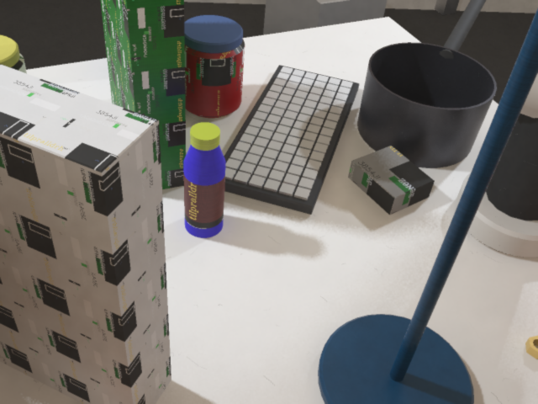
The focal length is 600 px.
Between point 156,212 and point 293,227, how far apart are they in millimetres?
324

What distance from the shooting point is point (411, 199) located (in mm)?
730

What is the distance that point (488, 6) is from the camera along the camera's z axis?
345.5 centimetres

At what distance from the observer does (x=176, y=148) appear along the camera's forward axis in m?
0.689

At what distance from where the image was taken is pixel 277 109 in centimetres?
84.1

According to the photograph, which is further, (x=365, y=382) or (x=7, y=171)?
(x=365, y=382)

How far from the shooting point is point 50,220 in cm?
35.9

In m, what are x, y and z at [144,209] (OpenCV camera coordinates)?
(-0.077, 0.005, 0.370)

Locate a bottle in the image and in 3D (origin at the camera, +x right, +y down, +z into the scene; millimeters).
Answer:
(204, 182), at (-66, -20, 615)

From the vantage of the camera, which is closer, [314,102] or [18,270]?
[18,270]

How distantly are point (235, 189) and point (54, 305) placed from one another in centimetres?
32.9

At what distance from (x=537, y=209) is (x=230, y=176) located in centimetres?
35.5

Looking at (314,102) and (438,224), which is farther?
(314,102)

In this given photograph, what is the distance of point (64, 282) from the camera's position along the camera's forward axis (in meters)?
0.398

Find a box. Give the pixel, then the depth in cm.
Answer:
[390, 179], 72.9 cm

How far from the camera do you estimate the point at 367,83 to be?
0.796 metres

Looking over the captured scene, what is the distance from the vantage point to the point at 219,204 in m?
0.648

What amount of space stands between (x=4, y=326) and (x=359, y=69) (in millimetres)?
688

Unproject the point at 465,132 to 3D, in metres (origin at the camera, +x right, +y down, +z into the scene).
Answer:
(0.252, -0.089, 0.770)
